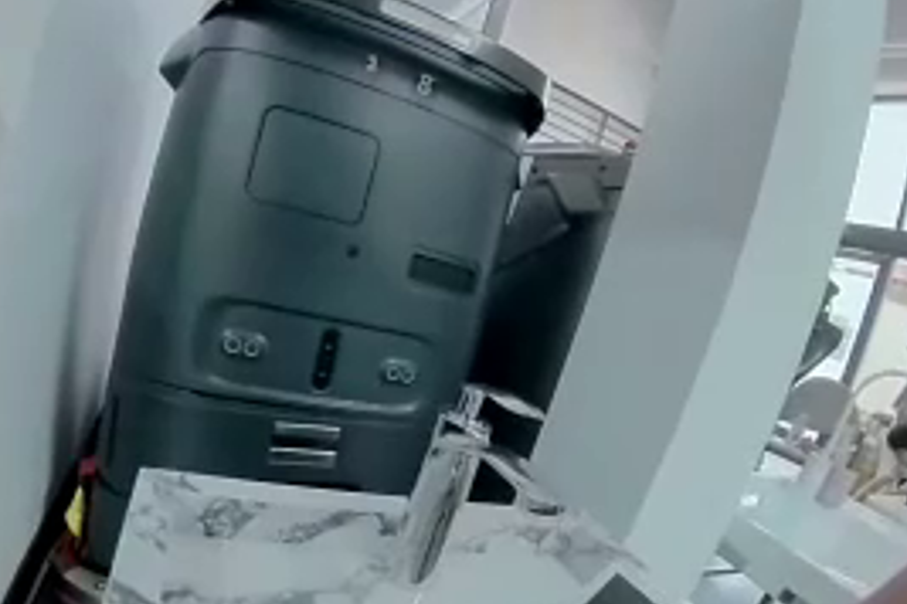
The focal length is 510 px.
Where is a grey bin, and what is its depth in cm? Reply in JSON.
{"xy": [317, 249], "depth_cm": 65.7}
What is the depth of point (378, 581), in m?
0.40
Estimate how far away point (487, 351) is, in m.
1.12
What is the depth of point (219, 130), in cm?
58.3
